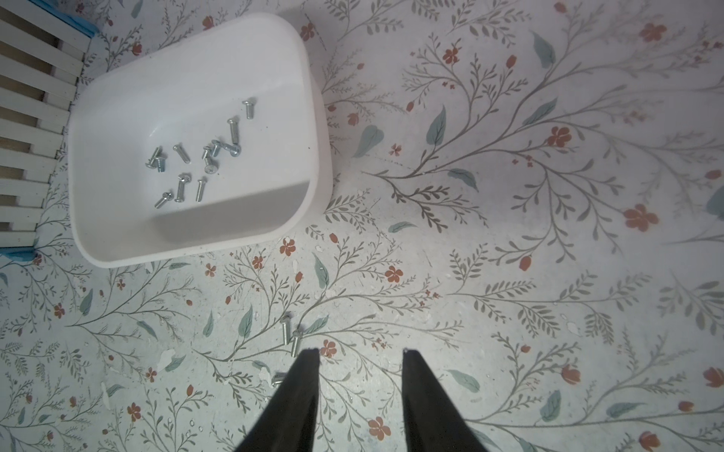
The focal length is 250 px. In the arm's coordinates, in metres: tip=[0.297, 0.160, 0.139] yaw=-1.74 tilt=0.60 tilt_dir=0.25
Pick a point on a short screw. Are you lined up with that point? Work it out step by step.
Short screw: pixel (232, 121)
Spot straight below the gripper: (399, 296)
Error right in the picture ≈ -0.171 m
Error up in the picture ≈ 0.157 m
Picture right, in the arm's axes = (cos(yaw), sin(yaw)) = (cos(-1.74), sin(-1.74)) = (-0.168, -0.986)
Picture up, in the arm's axes = (-sin(yaw), cos(yaw)) = (0.986, -0.168)
Move = error right × picture right + error up × picture up = -0.171 × (-0.168, -0.986) + 0.157 × (0.986, -0.168) = (0.184, 0.142) m
Goal = tip + move = (0.297, 0.160) + (0.184, 0.142) = (0.481, 0.302) m
Distance to move = √(0.184² + 0.142²) = 0.232 m
Lined up (within 0.02 m)? 0.232 ≥ 0.02, so no
